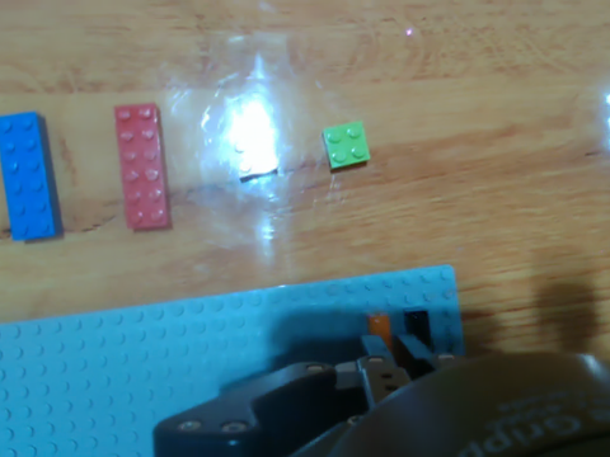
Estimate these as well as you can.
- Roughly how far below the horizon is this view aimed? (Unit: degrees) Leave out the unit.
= 86
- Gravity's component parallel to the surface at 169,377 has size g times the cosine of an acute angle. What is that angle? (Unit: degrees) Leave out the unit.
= 88
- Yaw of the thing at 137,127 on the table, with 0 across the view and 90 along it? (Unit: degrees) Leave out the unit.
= 84
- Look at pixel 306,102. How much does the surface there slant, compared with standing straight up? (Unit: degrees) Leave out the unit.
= 90
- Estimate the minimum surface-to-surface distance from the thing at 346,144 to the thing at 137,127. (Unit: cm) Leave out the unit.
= 6.4
